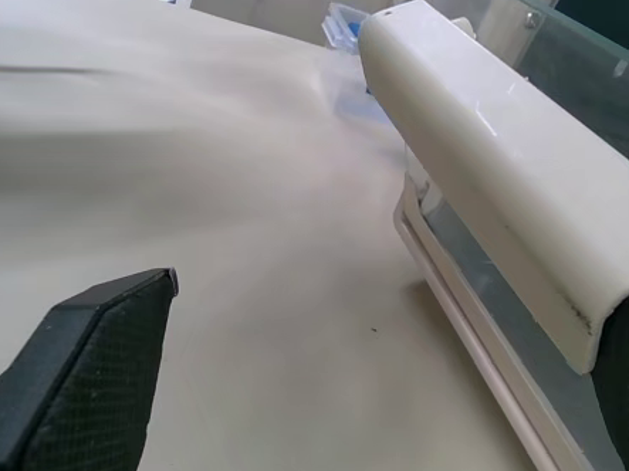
Q: What's the depth of the spot at x=334, y=290 in this frame?
A: approximately 30.1 centimeters
Q: Judging by depth only, is the spot at x=22, y=397 nearer to the viewer than the spot at x=501, y=91? Yes or no?
A: yes
Q: Could you work out the distance between the spot at x=334, y=290 and the spot at x=334, y=231?
A: approximately 6.2 centimeters
Q: Does the spot at x=616, y=389 or the spot at x=476, y=87 sit farther from the camera?
A: the spot at x=476, y=87
Q: how far away is the spot at x=334, y=231 from the camera in this shot
A: approximately 35.4 centimeters
Q: Next, the distance between the spot at x=548, y=305 and the spot at x=616, y=389.
A: approximately 1.6 centimeters
Q: Calculate the distance from the spot at x=476, y=87 to the spot at x=22, y=397.
A: approximately 9.5 centimeters
Q: For this image, determine the depth of the spot at x=548, y=305.
A: approximately 8.8 centimeters
